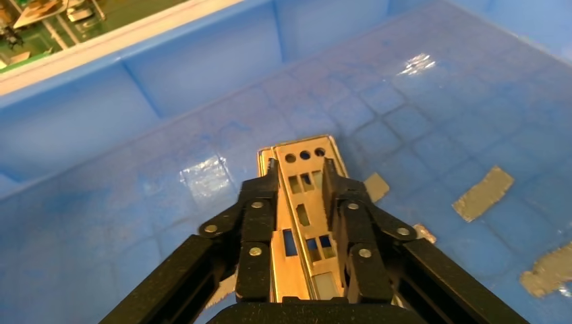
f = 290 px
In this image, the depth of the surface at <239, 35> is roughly 233 mm.
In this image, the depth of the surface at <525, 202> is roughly 179 mm.
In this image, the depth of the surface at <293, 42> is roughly 261 mm.
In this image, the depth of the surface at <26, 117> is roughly 203 mm.
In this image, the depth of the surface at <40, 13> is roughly 2307 mm.
